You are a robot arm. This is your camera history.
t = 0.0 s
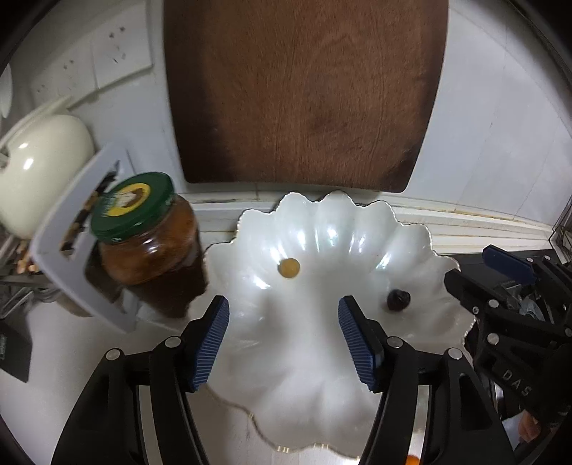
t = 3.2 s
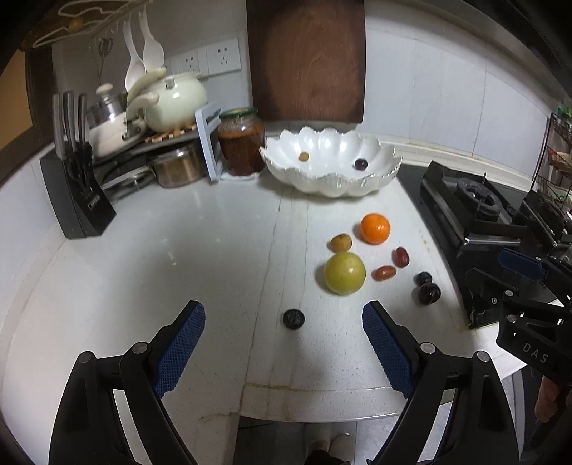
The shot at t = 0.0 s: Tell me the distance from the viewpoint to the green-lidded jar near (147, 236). roughly 0.145 m
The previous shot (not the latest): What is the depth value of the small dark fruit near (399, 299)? roughly 0.221 m
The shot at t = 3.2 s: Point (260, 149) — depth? roughly 0.397 m
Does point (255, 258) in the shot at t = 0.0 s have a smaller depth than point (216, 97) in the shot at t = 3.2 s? yes
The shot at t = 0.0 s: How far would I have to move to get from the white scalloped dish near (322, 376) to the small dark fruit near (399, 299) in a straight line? roughly 0.120 m
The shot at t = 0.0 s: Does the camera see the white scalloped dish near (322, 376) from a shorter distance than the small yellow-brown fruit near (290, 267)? yes
